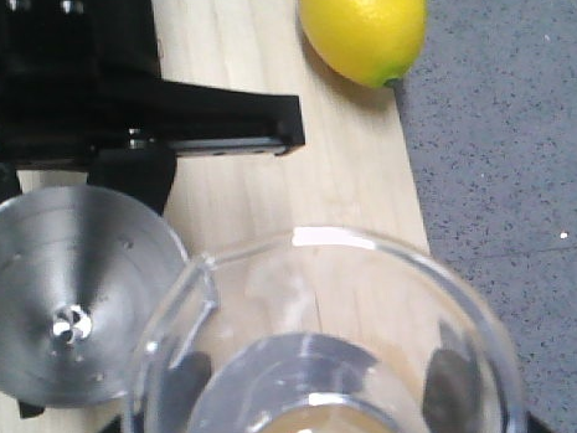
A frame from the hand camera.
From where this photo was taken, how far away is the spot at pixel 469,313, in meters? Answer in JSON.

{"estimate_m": 0.084}

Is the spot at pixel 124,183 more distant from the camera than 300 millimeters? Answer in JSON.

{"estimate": false}

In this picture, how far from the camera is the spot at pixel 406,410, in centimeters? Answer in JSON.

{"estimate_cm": 8.7}

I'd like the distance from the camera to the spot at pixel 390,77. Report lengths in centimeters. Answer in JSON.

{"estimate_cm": 31.0}

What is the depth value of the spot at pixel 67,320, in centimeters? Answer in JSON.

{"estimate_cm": 15.3}

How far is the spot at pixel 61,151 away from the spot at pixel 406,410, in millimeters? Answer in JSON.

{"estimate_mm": 134}

